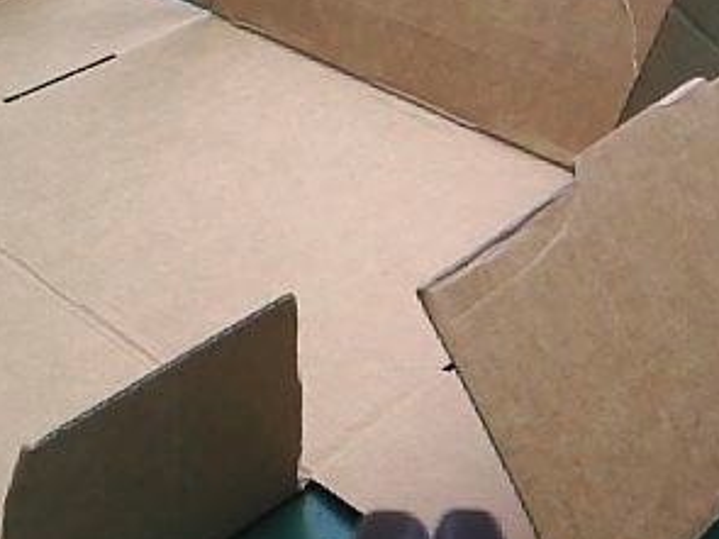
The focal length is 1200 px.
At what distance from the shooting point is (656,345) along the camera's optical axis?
0.304m

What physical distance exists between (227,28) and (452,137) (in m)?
0.152

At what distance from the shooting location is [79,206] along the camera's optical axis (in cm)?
47.5

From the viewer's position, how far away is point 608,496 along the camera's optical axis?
0.960ft

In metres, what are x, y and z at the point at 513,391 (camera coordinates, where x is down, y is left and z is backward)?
(0.028, -0.035, -0.276)

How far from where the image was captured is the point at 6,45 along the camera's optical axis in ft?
1.931

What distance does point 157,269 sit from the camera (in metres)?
0.439

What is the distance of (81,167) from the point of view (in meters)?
0.498

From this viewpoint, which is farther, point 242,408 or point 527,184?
point 527,184

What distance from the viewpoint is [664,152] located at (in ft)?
1.013

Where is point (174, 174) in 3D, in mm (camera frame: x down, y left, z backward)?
(-38, 75, -490)

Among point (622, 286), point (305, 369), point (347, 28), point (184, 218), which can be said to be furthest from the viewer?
point (347, 28)

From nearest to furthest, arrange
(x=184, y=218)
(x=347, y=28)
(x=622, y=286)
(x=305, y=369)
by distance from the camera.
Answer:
1. (x=622, y=286)
2. (x=305, y=369)
3. (x=184, y=218)
4. (x=347, y=28)

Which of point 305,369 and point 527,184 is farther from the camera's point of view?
point 527,184

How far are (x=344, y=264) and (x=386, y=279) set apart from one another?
0.058 feet

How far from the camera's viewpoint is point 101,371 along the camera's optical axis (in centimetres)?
39.7

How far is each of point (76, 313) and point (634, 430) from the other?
210mm

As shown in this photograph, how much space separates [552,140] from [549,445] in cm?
22.6

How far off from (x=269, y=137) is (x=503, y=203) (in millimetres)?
109

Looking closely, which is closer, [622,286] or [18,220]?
[622,286]

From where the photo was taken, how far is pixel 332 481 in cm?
35.2

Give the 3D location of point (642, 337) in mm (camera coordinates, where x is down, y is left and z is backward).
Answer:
(17, -71, -301)

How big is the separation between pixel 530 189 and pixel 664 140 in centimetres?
15.7
